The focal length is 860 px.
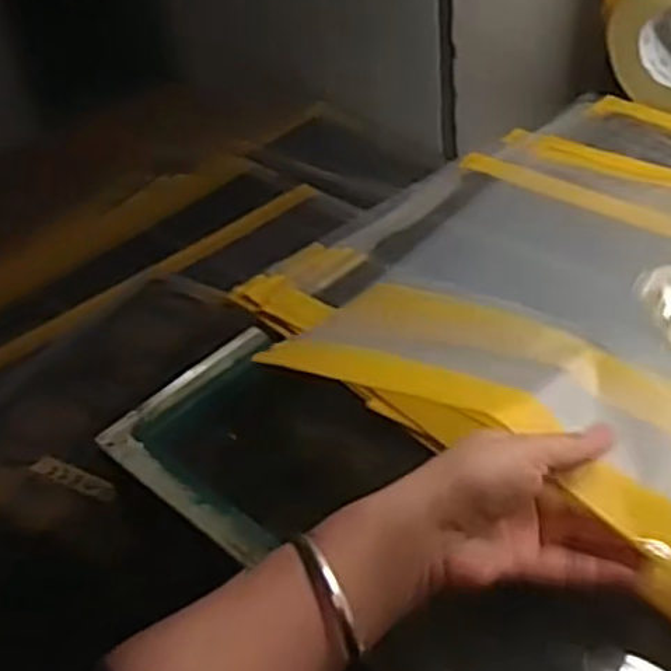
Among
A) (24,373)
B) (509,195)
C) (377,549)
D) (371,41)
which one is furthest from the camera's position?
(371,41)

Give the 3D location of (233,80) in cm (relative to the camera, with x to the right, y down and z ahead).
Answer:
(-16.5, -41.3, 139.0)

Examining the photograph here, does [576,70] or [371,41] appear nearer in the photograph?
[576,70]

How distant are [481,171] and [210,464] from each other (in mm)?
344

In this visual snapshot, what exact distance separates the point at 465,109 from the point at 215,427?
0.655 metres

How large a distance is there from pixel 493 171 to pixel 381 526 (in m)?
0.462

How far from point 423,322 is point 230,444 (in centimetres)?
19.9

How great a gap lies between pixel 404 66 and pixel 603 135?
0.614 meters

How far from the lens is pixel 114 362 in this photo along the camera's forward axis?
38.02 inches

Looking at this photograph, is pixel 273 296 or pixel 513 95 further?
pixel 513 95

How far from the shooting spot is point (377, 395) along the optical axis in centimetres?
56.6

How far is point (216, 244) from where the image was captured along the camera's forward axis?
1.105 m

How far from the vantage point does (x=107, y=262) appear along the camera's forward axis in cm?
117.3

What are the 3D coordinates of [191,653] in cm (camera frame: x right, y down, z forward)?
(-5.5, 12.3, 33.9)

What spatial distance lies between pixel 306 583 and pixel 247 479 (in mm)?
347

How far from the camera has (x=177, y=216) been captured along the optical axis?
123.6 cm

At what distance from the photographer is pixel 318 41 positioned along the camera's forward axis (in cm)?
139.4

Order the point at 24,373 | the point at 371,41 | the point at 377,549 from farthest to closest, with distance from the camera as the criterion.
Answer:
the point at 371,41
the point at 24,373
the point at 377,549

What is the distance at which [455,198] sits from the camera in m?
0.738

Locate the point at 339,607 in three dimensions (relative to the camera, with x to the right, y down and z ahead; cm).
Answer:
(0.2, 11.2, 35.8)

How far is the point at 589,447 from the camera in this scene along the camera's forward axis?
420 mm

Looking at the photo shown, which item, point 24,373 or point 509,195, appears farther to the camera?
point 24,373

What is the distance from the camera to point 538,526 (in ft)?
1.435
